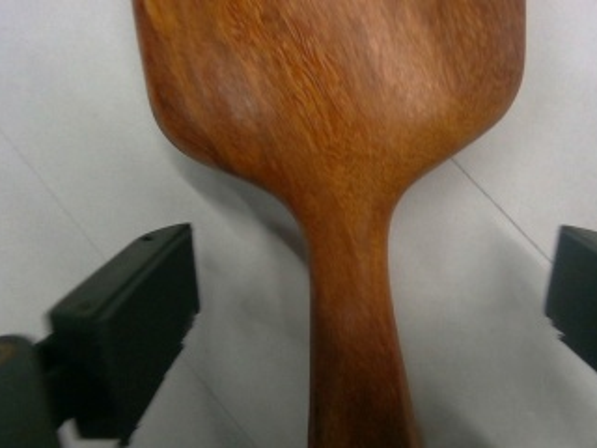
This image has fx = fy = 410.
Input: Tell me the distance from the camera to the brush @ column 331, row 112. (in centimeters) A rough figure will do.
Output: 8
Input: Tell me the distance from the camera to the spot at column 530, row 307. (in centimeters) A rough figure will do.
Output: 10
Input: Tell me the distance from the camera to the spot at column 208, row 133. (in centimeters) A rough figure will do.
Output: 9
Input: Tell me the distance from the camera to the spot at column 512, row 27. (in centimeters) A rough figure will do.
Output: 7
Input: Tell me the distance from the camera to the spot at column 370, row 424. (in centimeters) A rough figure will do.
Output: 8
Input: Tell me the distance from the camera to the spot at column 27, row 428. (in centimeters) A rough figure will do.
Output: 5
